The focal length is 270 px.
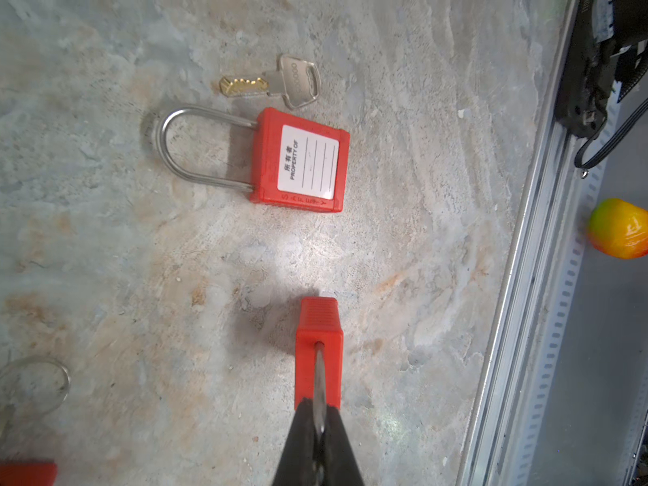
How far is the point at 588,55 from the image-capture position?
0.855ft

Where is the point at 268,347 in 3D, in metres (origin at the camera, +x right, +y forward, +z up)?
(-0.032, 0.151, -0.056)

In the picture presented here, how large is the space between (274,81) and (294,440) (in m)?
0.144

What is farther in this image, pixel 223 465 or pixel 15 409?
pixel 223 465

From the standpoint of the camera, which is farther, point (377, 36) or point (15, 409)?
point (377, 36)

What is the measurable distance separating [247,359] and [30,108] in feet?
0.440

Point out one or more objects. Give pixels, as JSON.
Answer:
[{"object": "upright red padlock", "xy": [318, 337]}]

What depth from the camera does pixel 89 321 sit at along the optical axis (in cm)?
11.0

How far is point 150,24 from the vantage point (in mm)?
114

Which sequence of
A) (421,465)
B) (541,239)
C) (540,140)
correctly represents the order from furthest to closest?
(541,239), (540,140), (421,465)

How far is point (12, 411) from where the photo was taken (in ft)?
0.326

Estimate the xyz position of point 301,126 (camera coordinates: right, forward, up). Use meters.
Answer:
(-0.011, 0.129, 0.050)

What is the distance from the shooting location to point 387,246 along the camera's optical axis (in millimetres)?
187

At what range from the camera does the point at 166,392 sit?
0.417 feet

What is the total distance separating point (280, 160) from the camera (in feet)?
0.409

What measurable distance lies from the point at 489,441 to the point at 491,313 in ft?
0.431

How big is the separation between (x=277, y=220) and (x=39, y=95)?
0.334 feet

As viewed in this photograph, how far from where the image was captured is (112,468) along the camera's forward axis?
0.387 ft
